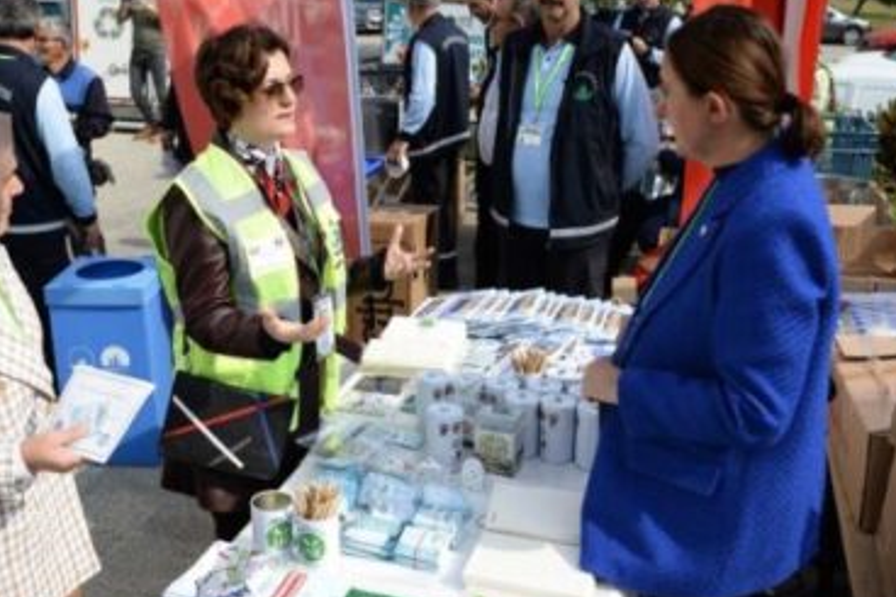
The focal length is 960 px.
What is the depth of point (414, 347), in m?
2.930
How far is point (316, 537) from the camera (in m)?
1.982
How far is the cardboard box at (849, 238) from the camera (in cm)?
439.1
